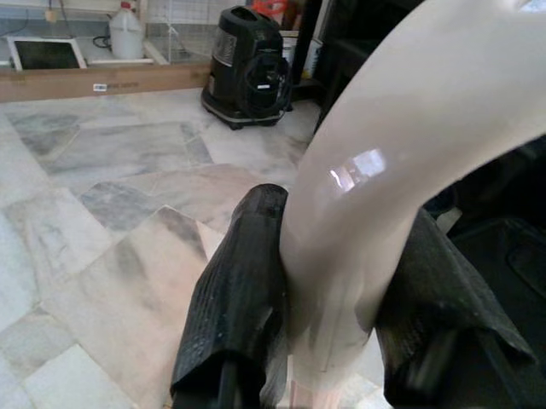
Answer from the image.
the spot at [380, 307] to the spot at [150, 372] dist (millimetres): 805
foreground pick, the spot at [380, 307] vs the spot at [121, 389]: spot at [380, 307]
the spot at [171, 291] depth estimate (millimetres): 877
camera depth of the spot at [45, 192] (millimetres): 1018
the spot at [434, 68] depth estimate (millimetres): 62
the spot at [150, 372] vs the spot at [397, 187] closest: spot at [397, 187]
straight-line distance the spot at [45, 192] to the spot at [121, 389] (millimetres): 634
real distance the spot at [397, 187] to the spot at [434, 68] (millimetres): 23
